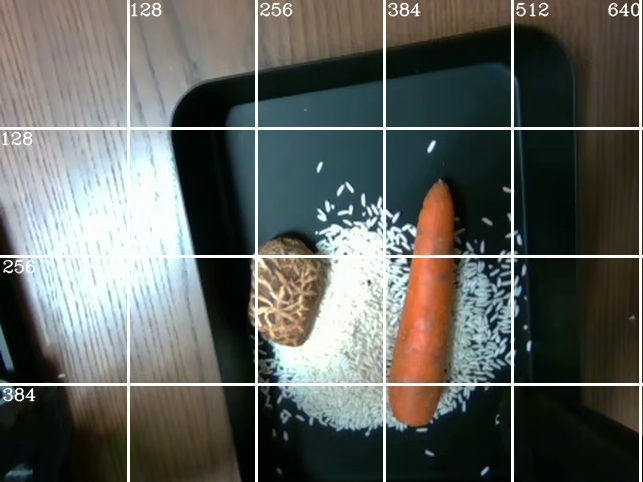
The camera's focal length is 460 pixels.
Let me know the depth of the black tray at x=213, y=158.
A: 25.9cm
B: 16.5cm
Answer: A: 25.9cm
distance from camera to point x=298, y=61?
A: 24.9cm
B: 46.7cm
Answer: A: 24.9cm
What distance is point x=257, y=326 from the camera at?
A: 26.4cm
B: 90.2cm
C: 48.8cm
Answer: A: 26.4cm
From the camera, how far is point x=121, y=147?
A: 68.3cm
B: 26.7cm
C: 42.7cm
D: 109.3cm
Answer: B: 26.7cm
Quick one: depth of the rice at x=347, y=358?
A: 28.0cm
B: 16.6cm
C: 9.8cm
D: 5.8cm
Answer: A: 28.0cm
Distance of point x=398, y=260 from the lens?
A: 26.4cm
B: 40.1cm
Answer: A: 26.4cm
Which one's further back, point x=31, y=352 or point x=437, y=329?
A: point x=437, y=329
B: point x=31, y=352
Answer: B: point x=31, y=352
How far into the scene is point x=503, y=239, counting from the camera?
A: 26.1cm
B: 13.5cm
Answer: A: 26.1cm
